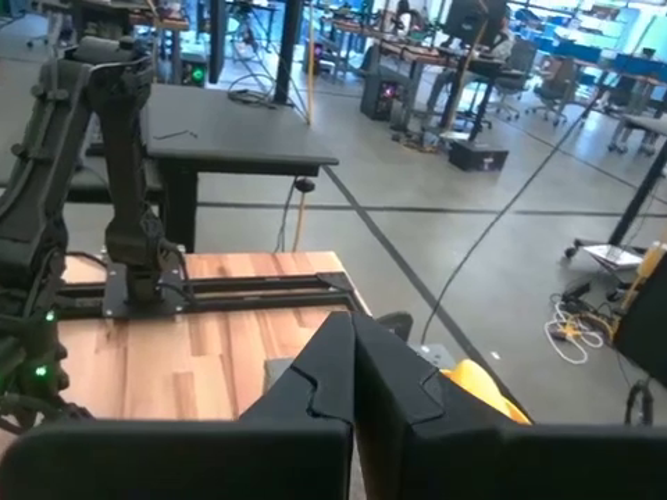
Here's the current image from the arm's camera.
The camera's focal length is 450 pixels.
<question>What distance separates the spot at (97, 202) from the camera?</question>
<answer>The camera is 98.5 centimeters from the spot at (97, 202).</answer>
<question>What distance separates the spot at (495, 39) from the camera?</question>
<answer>The camera is 437.9 centimeters from the spot at (495, 39).</answer>
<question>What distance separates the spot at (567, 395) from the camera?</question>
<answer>The camera is 205.3 centimeters from the spot at (567, 395).</answer>
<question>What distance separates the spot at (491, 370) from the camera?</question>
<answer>The camera is 210.3 centimeters from the spot at (491, 370).</answer>
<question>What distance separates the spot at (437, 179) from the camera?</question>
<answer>The camera is 413.6 centimeters from the spot at (437, 179).</answer>
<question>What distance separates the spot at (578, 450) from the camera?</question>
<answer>The camera is 3.5 centimeters from the spot at (578, 450).</answer>
